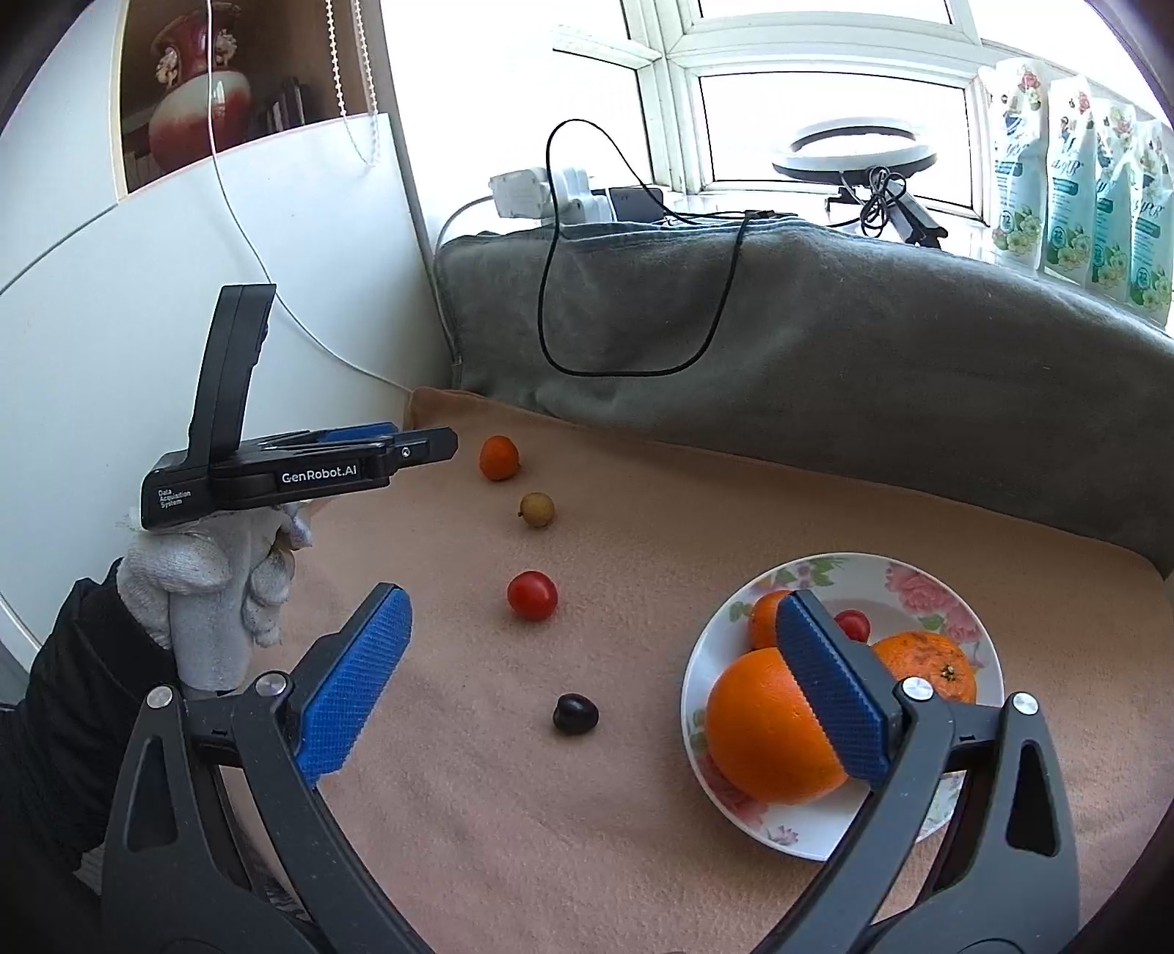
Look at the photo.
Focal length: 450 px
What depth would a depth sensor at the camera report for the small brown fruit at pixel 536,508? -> Roughly 0.347 meters.
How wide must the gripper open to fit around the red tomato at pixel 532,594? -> Roughly 0.033 meters.
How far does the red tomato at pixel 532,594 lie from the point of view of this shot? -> Roughly 0.277 meters.
